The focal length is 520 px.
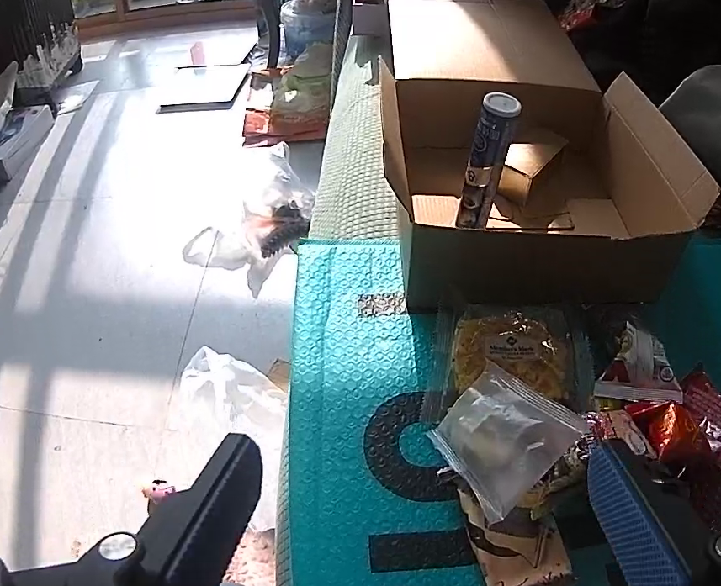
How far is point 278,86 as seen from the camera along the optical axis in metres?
1.42

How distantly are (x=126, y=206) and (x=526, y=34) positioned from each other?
0.96 meters

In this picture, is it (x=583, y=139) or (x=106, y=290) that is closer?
(x=583, y=139)

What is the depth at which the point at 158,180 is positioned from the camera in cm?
118.9

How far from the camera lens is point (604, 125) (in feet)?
1.62

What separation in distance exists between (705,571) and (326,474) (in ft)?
0.92

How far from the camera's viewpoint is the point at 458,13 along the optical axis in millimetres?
592

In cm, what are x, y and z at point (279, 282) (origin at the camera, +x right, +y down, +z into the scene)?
(-15.4, -1.9, 97.8)

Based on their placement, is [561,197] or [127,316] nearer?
[561,197]

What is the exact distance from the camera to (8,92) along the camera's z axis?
4.188 ft

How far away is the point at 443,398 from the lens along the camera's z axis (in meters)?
0.34

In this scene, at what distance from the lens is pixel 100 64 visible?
66.76 inches

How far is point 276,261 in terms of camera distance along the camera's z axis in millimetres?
1013

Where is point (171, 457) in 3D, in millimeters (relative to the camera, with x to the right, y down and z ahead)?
(-304, 255, 748)

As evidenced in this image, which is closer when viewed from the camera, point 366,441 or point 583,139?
point 366,441

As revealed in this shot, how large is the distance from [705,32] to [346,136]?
0.44 m

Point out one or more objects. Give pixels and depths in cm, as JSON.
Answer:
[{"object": "pale tiled floor", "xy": [28, 258], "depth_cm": 103.0}]

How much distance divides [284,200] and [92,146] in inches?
27.42
